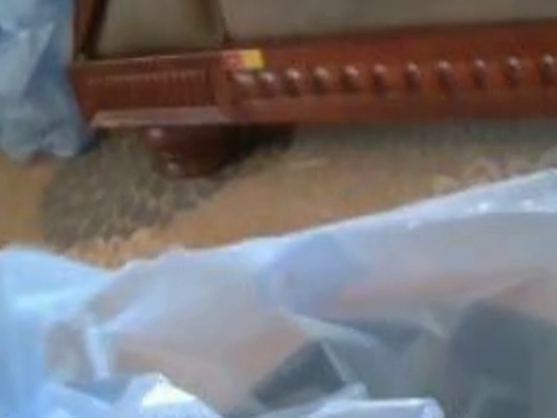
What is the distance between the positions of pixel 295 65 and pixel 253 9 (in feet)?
0.236

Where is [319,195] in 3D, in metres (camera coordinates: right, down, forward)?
(0.059, -0.013, 0.924)

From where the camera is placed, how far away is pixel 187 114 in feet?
3.153

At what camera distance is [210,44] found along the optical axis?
915 millimetres

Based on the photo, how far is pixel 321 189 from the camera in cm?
93.2

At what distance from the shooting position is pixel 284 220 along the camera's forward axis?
908mm

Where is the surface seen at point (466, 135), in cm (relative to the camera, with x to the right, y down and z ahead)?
(26.1, -7.6, 91.1)

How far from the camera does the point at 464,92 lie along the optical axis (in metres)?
0.769

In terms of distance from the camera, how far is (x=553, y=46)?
0.706 m

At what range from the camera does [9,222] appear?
3.693ft

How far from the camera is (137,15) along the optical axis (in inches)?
36.88

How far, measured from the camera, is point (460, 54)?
29.86 inches

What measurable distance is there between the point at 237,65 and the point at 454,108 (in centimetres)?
28.6

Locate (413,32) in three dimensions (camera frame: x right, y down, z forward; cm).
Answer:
(15.8, -15.5, 78.4)
